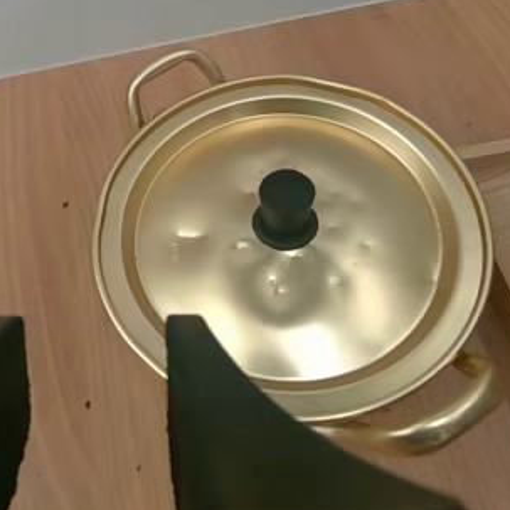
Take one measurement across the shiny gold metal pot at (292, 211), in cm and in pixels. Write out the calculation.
True span ≈ 16.5 cm
Edges: (102, 203), (484, 298)
Span in pixels = √((484 − 102)² + (298 − 203)²) = 394 px
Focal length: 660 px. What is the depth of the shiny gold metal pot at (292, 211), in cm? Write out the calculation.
Distance from the camera = focal length × true span / span in pixels = 660 × 16.5 / 394 = 27.6 cm
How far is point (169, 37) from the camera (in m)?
0.456
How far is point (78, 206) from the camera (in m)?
0.391
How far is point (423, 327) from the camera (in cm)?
25.5
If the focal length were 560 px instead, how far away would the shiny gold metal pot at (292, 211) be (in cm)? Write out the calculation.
Distance from the camera = focal length × true span / span in pixels = 560 × 16.5 / 394 = 23.5 cm
